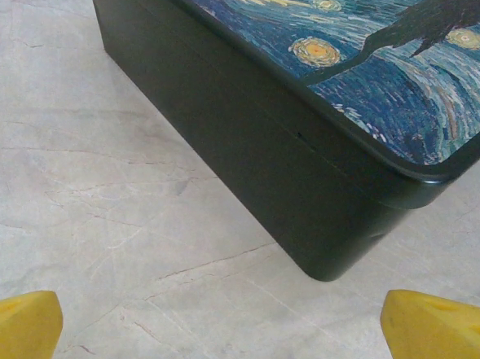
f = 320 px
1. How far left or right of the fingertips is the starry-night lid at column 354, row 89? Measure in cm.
Right 4.2 cm.
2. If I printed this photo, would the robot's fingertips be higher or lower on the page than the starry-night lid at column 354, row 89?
Lower.
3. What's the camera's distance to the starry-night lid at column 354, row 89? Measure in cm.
10.1 cm.
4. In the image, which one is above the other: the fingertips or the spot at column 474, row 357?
The fingertips.
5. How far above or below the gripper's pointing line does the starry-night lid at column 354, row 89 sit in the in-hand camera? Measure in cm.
Up 5.6 cm.
